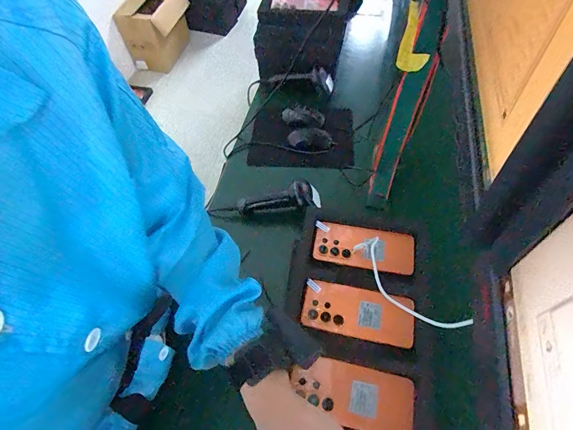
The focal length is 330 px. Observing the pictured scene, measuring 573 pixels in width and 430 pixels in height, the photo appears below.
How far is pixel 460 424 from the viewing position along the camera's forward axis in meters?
0.421

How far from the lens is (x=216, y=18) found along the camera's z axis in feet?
7.234

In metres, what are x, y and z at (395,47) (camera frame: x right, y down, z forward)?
(0.344, -0.529, 1.050)

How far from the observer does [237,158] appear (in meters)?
0.817

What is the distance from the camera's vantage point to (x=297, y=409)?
12.66 inches

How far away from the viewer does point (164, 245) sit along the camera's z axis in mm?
350

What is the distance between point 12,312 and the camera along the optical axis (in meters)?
0.206

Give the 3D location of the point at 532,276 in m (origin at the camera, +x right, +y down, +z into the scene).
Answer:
(0.104, 0.026, 0.140)

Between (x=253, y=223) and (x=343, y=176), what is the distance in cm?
23.5

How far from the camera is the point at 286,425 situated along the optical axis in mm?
311

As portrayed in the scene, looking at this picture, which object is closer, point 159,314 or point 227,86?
point 159,314

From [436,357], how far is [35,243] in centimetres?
48.6

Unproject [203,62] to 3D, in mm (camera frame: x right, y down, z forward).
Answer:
(-552, -1008, 2194)

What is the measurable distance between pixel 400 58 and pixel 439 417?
501mm

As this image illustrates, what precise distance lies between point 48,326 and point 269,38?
33.98 inches

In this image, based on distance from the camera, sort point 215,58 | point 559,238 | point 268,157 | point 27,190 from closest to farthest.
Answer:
point 559,238
point 27,190
point 268,157
point 215,58

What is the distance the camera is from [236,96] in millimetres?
2201

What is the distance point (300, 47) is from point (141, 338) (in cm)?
76.3

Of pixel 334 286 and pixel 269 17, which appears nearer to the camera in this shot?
pixel 334 286

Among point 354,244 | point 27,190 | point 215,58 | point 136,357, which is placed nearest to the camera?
point 27,190

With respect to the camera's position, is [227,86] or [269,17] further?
[227,86]

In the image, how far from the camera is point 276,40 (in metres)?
0.882

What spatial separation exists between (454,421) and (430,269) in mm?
207
